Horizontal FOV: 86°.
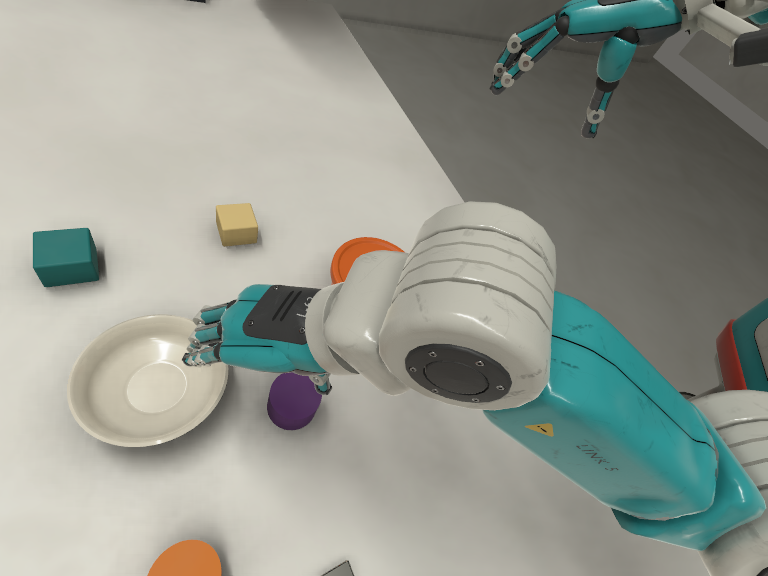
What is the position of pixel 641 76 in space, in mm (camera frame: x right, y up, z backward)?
(2465, 2025, -3953)

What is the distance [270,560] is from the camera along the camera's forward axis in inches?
10.85

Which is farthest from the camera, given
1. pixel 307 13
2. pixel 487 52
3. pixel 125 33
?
pixel 487 52

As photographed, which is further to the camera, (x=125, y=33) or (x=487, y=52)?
(x=487, y=52)

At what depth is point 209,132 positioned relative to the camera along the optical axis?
50.3cm

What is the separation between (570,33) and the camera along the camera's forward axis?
26.7 centimetres

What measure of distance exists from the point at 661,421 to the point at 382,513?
0.716 ft

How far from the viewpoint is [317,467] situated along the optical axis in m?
0.318

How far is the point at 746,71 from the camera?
4.415 metres

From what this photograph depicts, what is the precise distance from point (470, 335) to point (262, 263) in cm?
33.1

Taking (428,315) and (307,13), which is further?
(307,13)

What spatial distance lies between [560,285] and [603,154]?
140.9cm

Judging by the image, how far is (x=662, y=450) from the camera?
0.160m

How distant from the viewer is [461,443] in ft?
1.196

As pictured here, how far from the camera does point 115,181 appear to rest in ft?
1.373

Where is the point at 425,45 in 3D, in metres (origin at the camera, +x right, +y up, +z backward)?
(0.288, 1.681, -2.862)

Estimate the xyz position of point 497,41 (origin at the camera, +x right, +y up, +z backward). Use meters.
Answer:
(0.917, 1.991, -3.337)

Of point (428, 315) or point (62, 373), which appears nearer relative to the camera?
point (428, 315)

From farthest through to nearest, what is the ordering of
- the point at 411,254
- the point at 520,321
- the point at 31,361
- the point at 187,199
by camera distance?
the point at 187,199
the point at 31,361
the point at 411,254
the point at 520,321

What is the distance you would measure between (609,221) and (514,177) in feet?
1.864

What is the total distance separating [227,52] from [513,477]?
673 millimetres

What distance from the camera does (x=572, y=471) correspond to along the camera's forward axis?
0.182 m

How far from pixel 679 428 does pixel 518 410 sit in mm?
80
